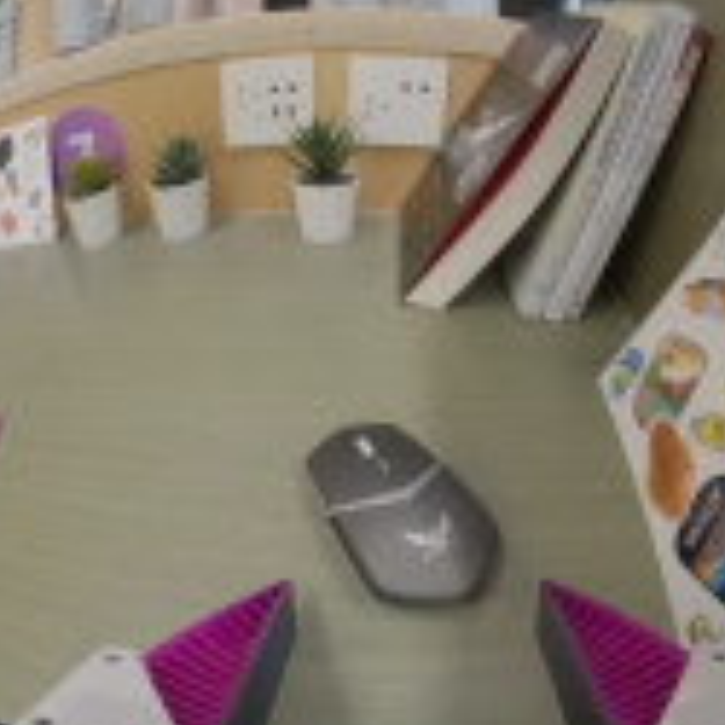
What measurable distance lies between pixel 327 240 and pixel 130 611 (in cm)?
34.6

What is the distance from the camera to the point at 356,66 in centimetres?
40.5

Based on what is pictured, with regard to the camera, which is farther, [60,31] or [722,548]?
[60,31]

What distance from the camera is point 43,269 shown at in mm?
448

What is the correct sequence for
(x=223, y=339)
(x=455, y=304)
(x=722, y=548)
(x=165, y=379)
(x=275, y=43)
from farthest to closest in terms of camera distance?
(x=275, y=43), (x=455, y=304), (x=223, y=339), (x=165, y=379), (x=722, y=548)

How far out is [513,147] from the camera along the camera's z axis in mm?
296

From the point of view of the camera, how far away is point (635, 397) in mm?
263

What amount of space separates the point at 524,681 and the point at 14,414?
340mm

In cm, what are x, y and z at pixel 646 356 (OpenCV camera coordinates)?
(16.5, -0.5, 26.4)

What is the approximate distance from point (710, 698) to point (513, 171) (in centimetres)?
29.7

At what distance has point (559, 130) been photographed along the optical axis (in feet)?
0.883

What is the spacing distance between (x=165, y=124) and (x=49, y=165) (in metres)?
0.158

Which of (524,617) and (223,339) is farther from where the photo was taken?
(223,339)

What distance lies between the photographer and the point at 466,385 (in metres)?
0.303

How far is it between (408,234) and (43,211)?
426 mm

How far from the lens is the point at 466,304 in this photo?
372 mm

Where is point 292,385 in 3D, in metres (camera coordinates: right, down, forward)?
(-0.042, 0.014, 0.305)

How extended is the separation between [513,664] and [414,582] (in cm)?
5.5

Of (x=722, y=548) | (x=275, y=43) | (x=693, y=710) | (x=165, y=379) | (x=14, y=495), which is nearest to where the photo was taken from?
(x=693, y=710)

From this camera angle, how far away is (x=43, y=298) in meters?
0.401

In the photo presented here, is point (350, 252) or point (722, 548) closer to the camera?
point (722, 548)

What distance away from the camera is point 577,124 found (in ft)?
0.872

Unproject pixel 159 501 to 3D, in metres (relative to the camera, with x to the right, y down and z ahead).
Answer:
(-0.105, 0.069, 0.239)
